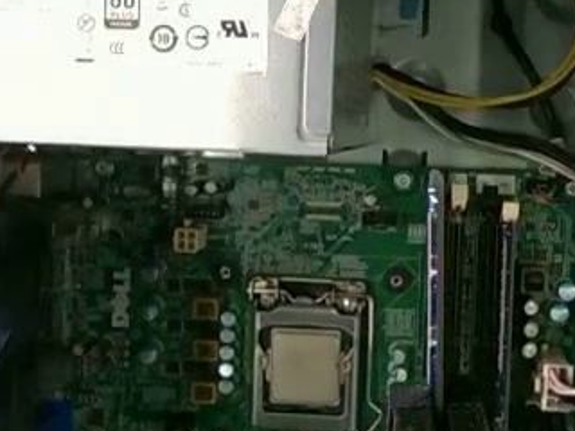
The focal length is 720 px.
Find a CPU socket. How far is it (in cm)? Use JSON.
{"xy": [308, 322], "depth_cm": 30.4}
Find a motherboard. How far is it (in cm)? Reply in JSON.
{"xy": [239, 306], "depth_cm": 30.9}
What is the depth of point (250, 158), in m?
0.31
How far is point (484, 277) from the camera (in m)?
0.30
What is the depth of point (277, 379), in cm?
30.4
